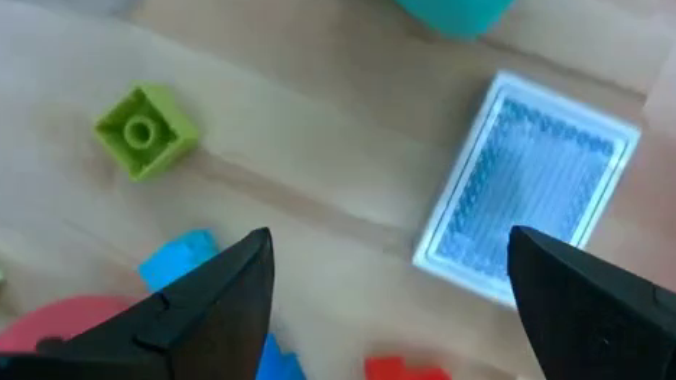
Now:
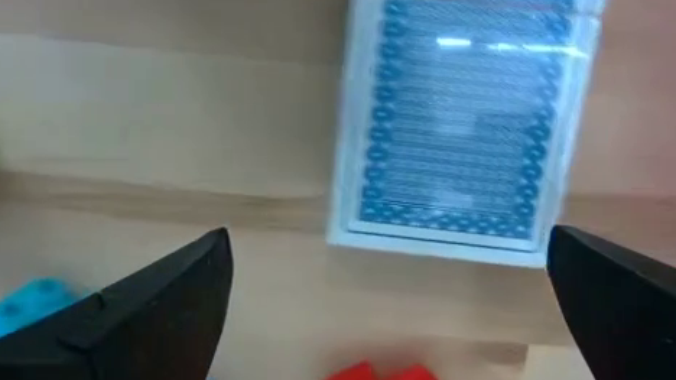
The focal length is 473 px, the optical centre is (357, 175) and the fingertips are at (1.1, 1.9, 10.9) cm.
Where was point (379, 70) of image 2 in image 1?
[477, 164]
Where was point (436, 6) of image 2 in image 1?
[524, 138]
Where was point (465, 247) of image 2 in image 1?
[497, 291]
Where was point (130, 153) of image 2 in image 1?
[290, 165]
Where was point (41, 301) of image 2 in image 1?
[202, 244]
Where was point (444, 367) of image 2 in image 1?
[455, 375]
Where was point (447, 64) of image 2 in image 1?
[520, 173]
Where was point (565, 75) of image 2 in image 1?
[591, 201]
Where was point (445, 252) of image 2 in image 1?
[483, 290]
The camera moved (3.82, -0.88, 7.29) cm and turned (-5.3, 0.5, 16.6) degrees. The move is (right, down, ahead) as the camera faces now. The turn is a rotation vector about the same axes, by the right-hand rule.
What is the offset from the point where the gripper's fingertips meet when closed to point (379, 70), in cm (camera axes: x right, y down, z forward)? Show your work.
In image 1: (477, 164)
Lens distortion: small
Without the rotation = (477, 164) rotated by (5.3, -0.5, -16.6) degrees = (459, 87)
Disparity in x = 459 - 379 = 80 px
Pixels from centre = 459 - 357 = 102 px
Depth = (focal length * move right - pixels from centre * move ahead) / disparity = (473 * 3.82 - 102 * 7.29) / 80 = (1806.86 - 743.58) / 80 = 1063.28 / 80 = 13.3 cm
Right of the camera = (x - centre x) * depth / focal length = (379 - 357) * 13.3 / 473 = 0.6 cm
Down from the camera = (y - centre y) * depth / focal length = (70 - 175) * 13.3 / 473 = -3.0 cm
Offset = (right, down, depth) - fingertips = (0.6, -3.0, 13.3) - (1.1, 1.9, 10.9) = (-0.5, -4.9, 2.4) cm
Would the fingertips close on that exact spot? no
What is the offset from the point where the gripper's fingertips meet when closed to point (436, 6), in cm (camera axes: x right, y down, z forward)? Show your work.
In image 1: (524, 138)
Lens distortion: small
Without the rotation = (524, 138) rotated by (5.3, -0.5, -16.6) degrees = (498, 48)
Disparity in x = 498 - 436 = 62 px
Pixels from centre = 498 - 357 = 141 px
Depth = (focal length * move right - pixels from centre * move ahead) / disparity = (473 * 3.82 - 141 * 7.29) / 62 = (1806.86 - 1027.89) / 62 = 778.97 / 62 = 12.6 cm
Right of the camera = (x - centre x) * depth / focal length = (436 - 357) * 12.6 / 473 = 2.1 cm
Down from the camera = (y - centre y) * depth / focal length = (6 - 175) * 12.6 / 473 = -4.5 cm
Offset = (right, down, depth) - fingertips = (2.1, -4.5, 12.6) - (1.1, 1.9, 10.9) = (1.0, -6.4, 1.7) cm
Would the fingertips close on that exact spot? no
